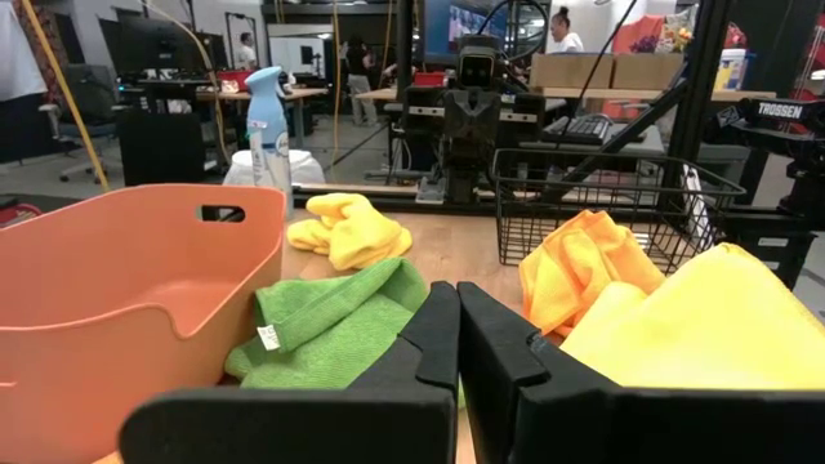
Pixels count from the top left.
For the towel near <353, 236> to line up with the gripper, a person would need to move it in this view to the right.
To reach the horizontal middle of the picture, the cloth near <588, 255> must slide left.
